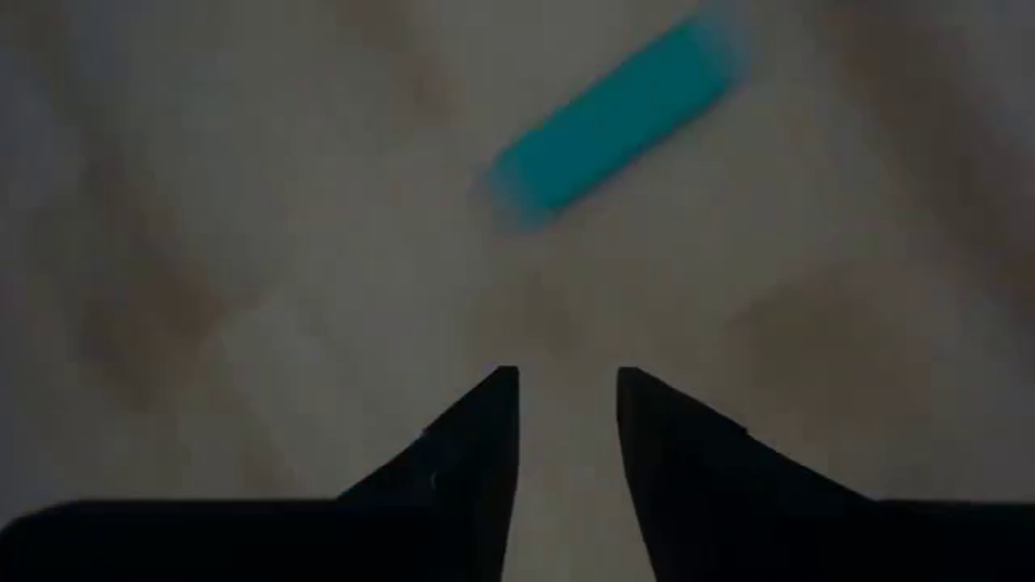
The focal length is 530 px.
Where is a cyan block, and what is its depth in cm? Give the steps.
Position in the image: (615, 117)
Edge pixels: (498, 202), (734, 37)
Apparent size = sqrt((734 - 498)^2 + (202 - 37)^2) = 288 px
Real size ≈ 9.1 cm
Distance = focal length * real size / apparent size = 530 * 9.1 / 288 = 16.7 cm
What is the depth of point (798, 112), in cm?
16.3
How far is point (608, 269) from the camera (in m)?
0.180
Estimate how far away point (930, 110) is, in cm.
15.7
